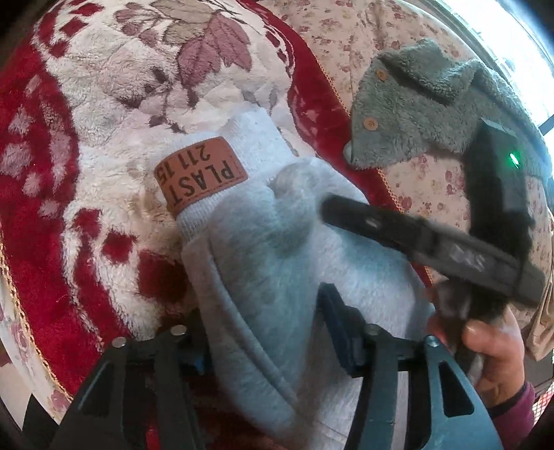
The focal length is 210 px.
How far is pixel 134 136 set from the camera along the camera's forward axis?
0.13 metres

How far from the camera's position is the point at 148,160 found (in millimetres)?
135

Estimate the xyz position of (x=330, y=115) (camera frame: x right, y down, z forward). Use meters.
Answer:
(0.099, -0.212, 0.333)

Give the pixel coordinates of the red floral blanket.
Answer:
(104, 104)

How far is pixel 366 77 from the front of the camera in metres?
0.31

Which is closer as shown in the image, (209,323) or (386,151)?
(209,323)

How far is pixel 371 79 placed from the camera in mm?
305

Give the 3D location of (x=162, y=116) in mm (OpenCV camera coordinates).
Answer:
(-101, -105, 152)

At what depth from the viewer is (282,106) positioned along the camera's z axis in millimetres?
280

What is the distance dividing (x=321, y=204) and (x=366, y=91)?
1.138 ft

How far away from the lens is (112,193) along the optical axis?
0.11 meters

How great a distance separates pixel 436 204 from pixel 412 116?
0.18 metres

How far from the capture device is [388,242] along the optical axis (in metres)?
0.10

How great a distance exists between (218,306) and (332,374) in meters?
0.07

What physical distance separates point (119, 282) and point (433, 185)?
1.622ft

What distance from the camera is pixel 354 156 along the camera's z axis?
0.34 meters

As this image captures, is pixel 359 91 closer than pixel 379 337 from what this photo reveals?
No

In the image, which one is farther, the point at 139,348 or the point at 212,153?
the point at 212,153
